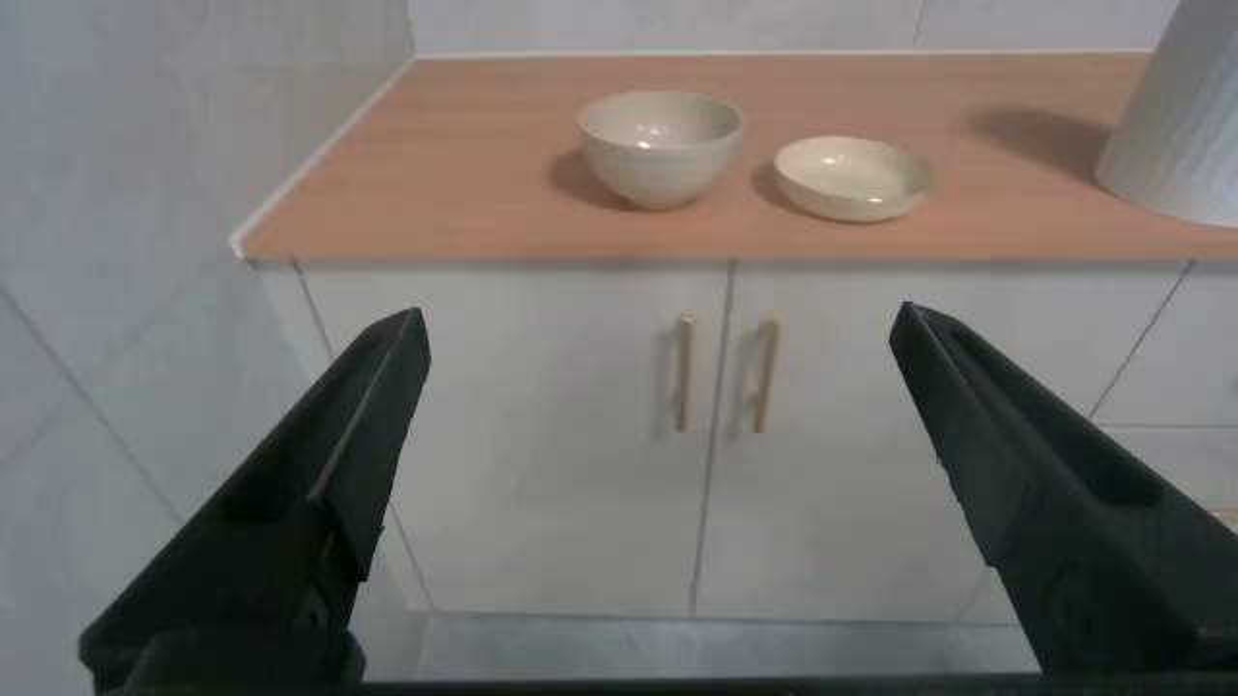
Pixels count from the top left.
- Can the hand, opened 0.07 m, get around the bowl at x=668, y=163?
- no
- the bowl at x=668, y=163 or the brass handle at x=770, y=327 nearer to camera
- the bowl
